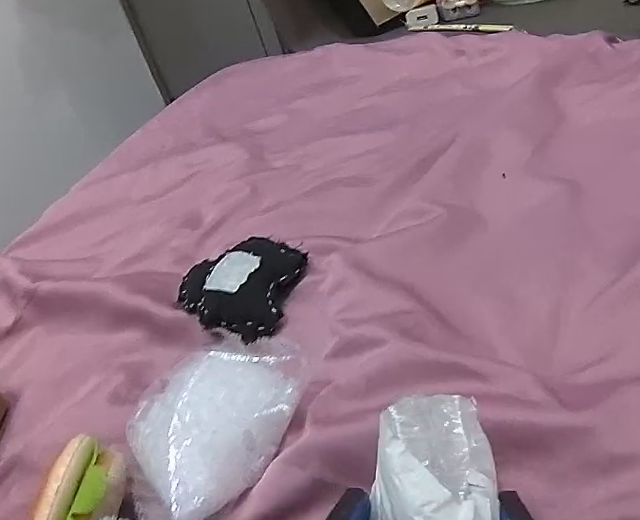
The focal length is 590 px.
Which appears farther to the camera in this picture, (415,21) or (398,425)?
(415,21)

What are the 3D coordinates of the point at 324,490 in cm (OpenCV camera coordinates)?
(0.0, 7.1, 17.4)

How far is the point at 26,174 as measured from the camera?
1375 mm

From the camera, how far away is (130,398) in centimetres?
26.1

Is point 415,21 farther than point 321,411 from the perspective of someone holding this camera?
Yes

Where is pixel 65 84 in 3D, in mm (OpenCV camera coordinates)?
(-679, -477, 1415)

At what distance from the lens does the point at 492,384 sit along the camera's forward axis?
0.181 m

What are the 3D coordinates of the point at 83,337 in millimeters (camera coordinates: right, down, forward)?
(-139, 39, 323)

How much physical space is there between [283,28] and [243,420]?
2.004 ft

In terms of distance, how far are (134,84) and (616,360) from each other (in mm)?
1626

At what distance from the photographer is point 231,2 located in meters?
1.288

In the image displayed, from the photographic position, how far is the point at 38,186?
1406 millimetres

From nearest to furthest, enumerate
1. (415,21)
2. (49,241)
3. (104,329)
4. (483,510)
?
1. (483,510)
2. (104,329)
3. (49,241)
4. (415,21)

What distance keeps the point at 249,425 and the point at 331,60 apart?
0.392 meters

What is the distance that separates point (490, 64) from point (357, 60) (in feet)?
0.412

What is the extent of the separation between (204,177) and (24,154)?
1184 mm

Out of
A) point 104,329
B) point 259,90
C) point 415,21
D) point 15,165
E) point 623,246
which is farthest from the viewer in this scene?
point 15,165

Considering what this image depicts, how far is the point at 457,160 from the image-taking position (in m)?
0.310

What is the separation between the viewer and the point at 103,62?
1482 mm

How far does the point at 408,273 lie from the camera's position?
249 millimetres

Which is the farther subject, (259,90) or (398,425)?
(259,90)

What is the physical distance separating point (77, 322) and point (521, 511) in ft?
0.980

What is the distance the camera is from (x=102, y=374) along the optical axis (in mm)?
287
